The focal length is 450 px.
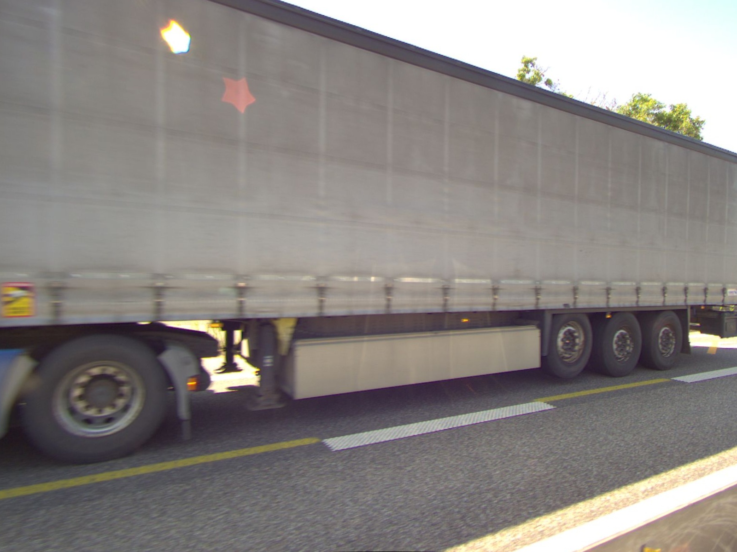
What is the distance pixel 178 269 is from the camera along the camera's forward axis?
3.91 meters

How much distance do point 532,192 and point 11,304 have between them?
5.58 m

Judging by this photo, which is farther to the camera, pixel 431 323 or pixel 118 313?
pixel 431 323

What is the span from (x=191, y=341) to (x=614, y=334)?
6.30m

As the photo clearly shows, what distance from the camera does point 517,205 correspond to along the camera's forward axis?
590 cm

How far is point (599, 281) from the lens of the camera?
22.2 feet

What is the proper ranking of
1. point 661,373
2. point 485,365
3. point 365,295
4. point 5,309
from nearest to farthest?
point 5,309, point 365,295, point 485,365, point 661,373

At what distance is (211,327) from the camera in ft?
14.1

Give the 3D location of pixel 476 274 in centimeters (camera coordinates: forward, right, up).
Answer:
(551, 133, 2)

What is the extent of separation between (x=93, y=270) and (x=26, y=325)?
1.87 feet

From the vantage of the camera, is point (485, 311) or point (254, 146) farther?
point (485, 311)

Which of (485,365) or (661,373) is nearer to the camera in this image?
(485,365)

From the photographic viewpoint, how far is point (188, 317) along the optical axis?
3.97 metres

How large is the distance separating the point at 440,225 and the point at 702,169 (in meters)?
6.35

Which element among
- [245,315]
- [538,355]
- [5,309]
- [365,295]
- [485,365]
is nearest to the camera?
[5,309]

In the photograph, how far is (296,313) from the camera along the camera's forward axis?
4458 millimetres

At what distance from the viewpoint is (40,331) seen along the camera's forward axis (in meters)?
4.20

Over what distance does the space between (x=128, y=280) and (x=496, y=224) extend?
4.13m

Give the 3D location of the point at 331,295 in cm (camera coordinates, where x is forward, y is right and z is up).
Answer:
(459, -37, -19)

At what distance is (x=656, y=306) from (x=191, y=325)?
808 cm

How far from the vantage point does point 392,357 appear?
502cm

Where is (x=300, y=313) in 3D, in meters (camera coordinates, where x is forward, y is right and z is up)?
(4.49, -0.67, -0.35)

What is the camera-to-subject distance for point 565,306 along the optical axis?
6705 mm
